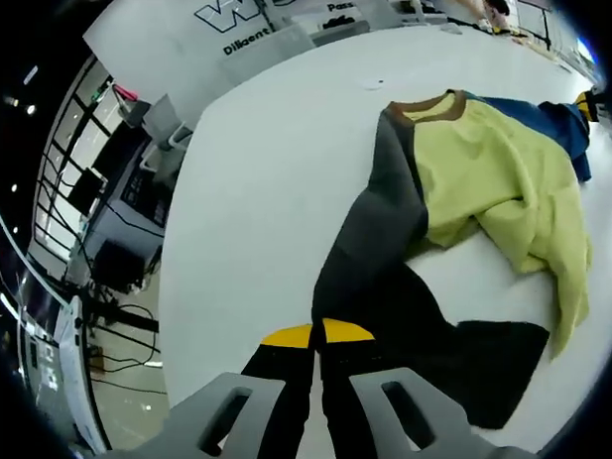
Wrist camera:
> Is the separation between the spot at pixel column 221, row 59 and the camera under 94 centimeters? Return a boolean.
False
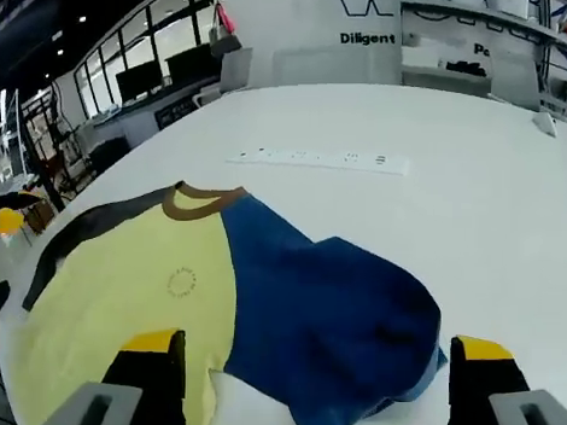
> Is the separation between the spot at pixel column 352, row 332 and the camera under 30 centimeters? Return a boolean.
True
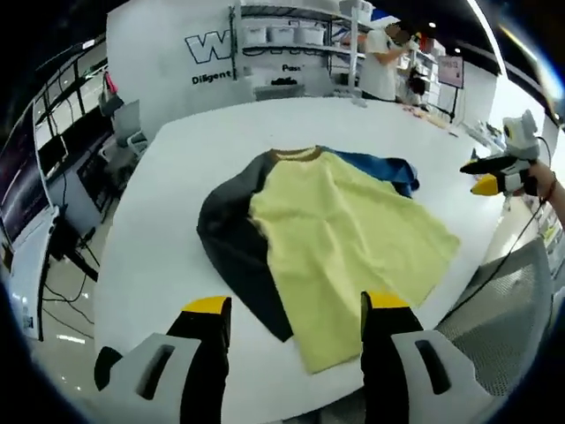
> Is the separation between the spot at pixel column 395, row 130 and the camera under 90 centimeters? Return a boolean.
True
